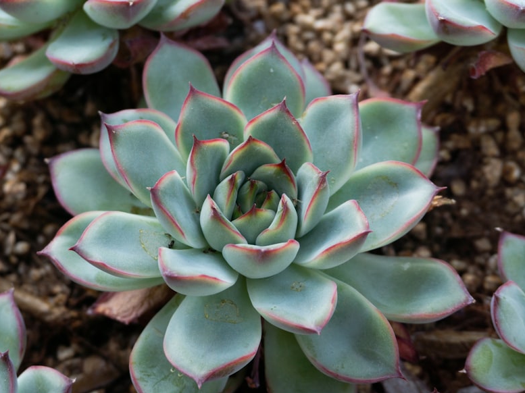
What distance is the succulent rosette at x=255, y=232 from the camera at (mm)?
285 millimetres.
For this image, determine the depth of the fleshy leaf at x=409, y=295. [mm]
296 millimetres.
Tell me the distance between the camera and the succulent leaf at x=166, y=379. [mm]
291 millimetres.
